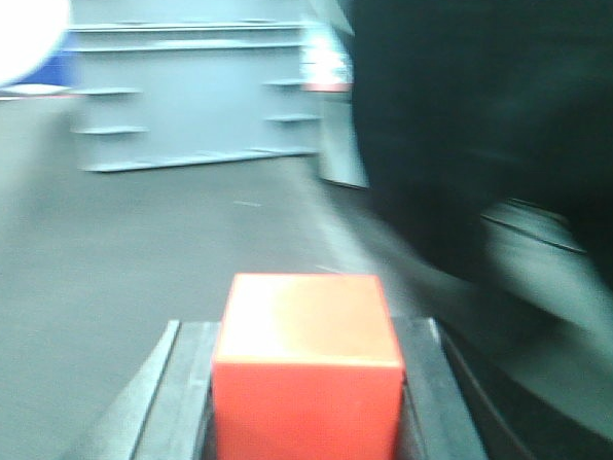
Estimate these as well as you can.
I need the depth offset of the spot at pixel (412, 366) relative to the magnetic block @ (308, 375), please. Use a full sentence.
=> The front-to-back separation from the magnetic block @ (308, 375) back to the spot at pixel (412, 366) is 28 millimeters.
How far is the spot at pixel (314, 326) from where the picture was taken? Use a full sentence.
=> The range from the camera to the spot at pixel (314, 326) is 91 millimeters.
What's the depth of the spot at pixel (19, 230) in this frame? Use a full sentence.
=> The camera is separated from the spot at pixel (19, 230) by 668 millimeters.
I want to know how far the spot at pixel (229, 132) is from the camera. Use a full sentence.
=> The z-distance from the camera to the spot at pixel (229, 132) is 877 millimeters.
